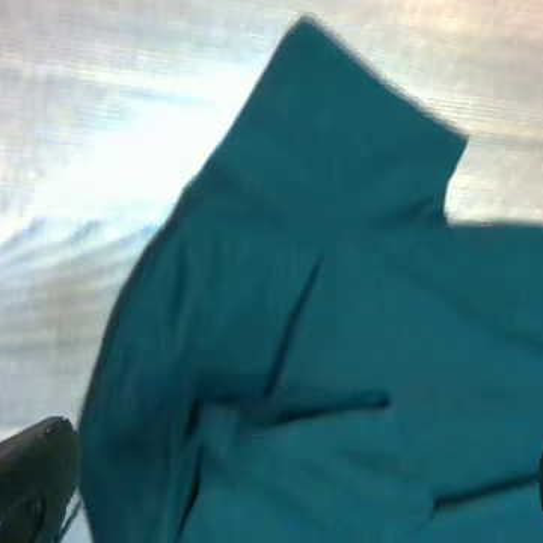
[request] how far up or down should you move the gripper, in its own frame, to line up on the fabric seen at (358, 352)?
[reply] down by 13.1 centimetres
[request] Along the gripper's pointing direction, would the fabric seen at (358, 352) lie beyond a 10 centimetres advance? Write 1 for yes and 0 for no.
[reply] 1
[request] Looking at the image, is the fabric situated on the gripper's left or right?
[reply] right
